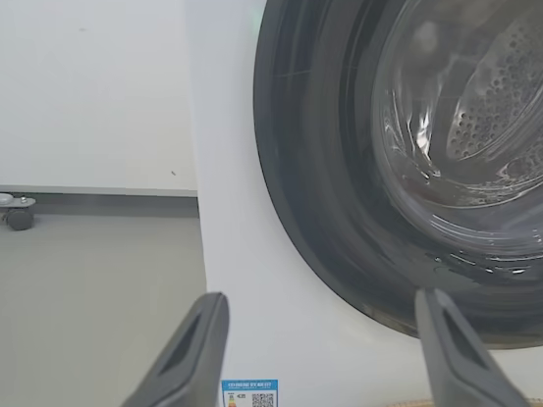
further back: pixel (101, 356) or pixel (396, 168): pixel (101, 356)
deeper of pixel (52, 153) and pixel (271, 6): pixel (52, 153)
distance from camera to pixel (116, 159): 45.5in
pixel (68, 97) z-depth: 42.9in
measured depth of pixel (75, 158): 45.5in
